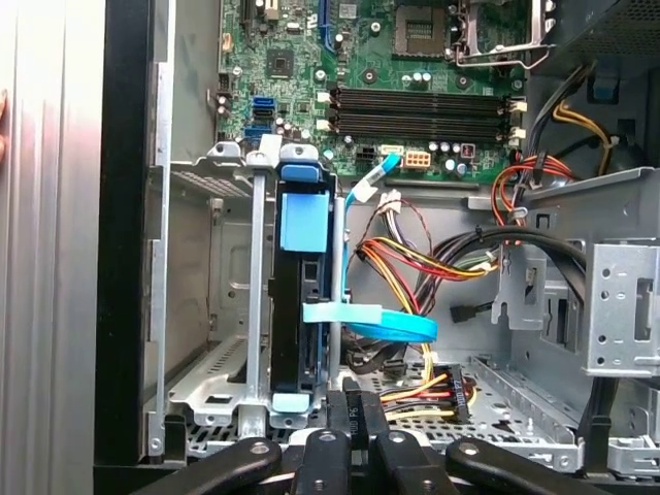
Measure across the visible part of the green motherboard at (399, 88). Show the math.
Actual size: about 24.5 cm
Opposite edges: (219, 80), (523, 94)
Size in the image = sqrt((523 - 219)^2 + (94 - 80)^2) = 304 px
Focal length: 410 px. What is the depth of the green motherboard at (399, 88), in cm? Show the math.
Distance = focal length * actual size / size in the image = 410 * 24.5 / 304 = 33.0 cm
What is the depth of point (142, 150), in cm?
17.1
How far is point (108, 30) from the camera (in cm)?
16.9
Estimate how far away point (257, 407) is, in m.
0.193
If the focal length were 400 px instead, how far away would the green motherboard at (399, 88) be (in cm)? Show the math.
Distance = focal length * actual size / size in the image = 400 * 24.5 / 304 = 32.2 cm
